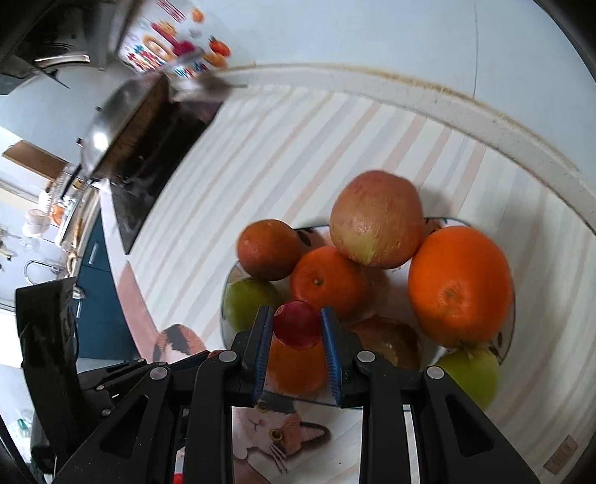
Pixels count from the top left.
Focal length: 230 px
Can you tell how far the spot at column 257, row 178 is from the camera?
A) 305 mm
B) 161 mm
A
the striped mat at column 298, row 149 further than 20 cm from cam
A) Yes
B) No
A
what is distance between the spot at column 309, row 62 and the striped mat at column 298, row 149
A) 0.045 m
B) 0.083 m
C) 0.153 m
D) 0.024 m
C
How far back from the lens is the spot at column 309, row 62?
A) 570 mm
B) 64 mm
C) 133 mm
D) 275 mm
D
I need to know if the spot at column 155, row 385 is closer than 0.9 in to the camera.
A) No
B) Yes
A
